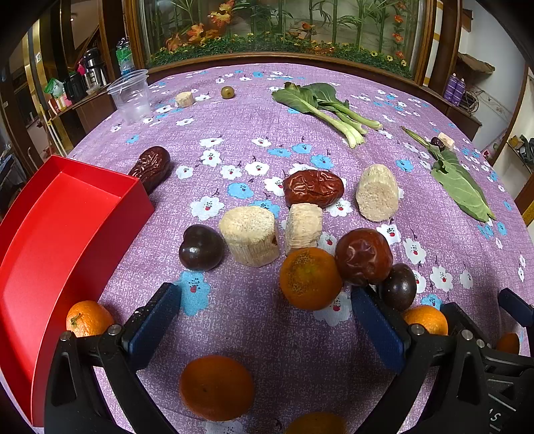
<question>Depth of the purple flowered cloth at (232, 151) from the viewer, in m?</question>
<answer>Close to 0.191 metres.</answer>
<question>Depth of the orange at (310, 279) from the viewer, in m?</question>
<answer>Close to 0.091 metres.</answer>
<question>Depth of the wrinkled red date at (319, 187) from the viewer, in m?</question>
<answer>Close to 0.134 metres.</answer>
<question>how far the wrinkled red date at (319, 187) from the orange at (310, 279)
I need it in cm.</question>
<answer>6.8 centimetres or so.</answer>
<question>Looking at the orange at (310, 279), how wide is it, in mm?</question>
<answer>The orange at (310, 279): about 29 millimetres.</answer>
